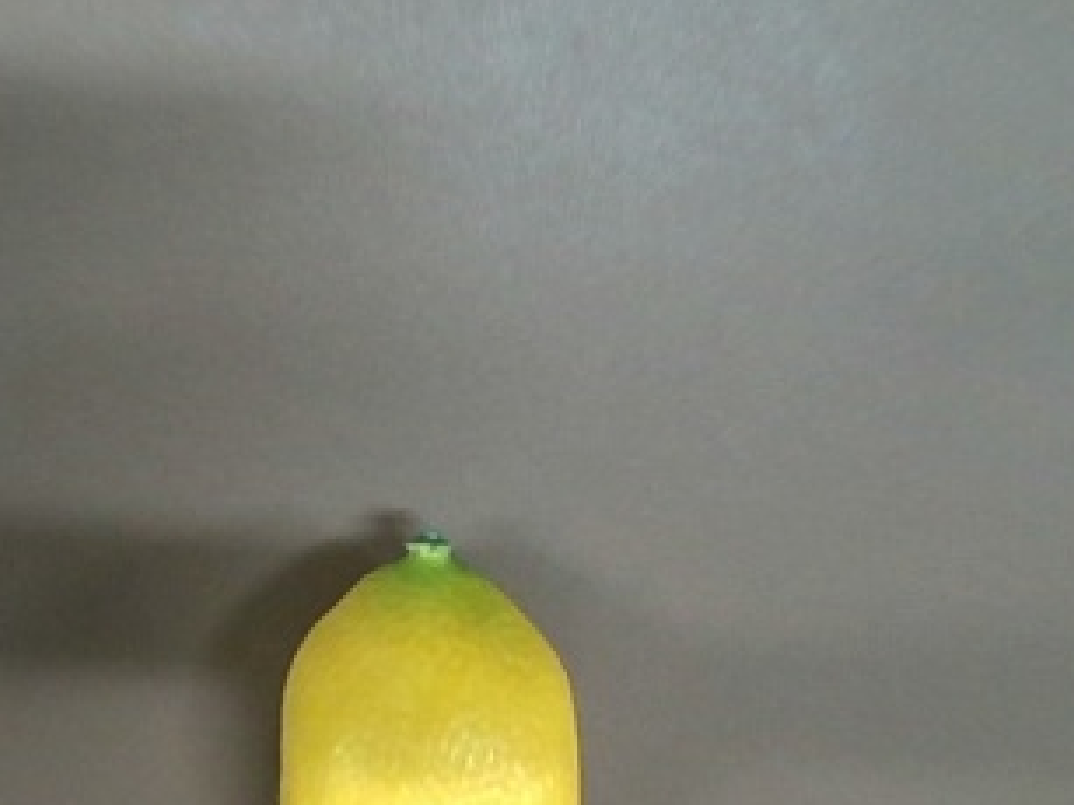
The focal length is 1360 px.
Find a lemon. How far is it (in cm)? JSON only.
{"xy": [428, 771], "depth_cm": 24.1}
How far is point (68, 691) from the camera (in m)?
0.294
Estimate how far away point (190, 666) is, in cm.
29.4
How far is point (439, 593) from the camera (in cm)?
26.0
